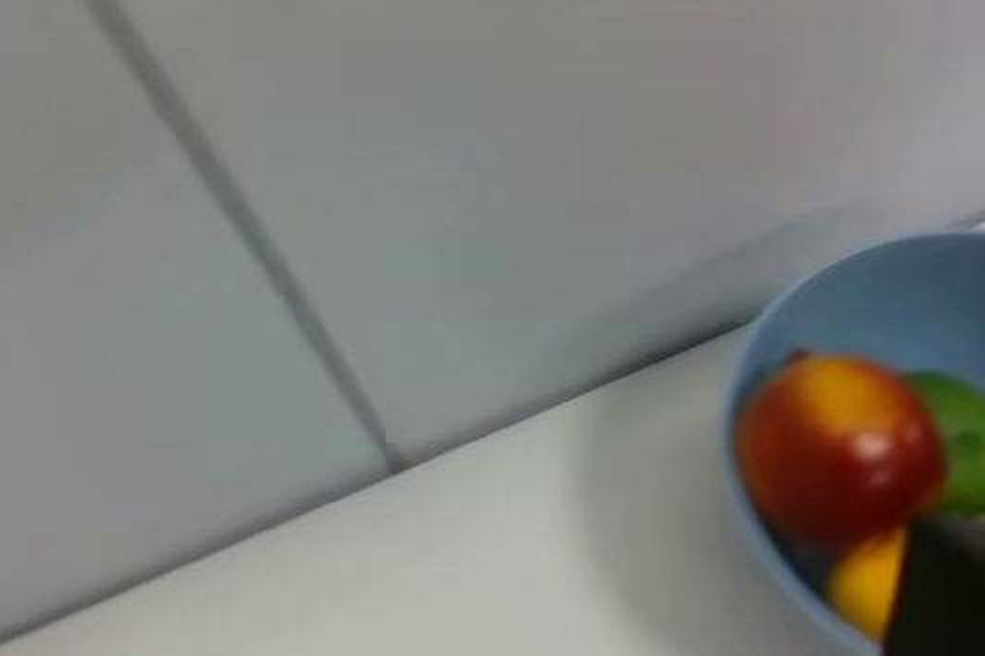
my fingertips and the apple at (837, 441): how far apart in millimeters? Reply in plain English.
It measures 327 mm.
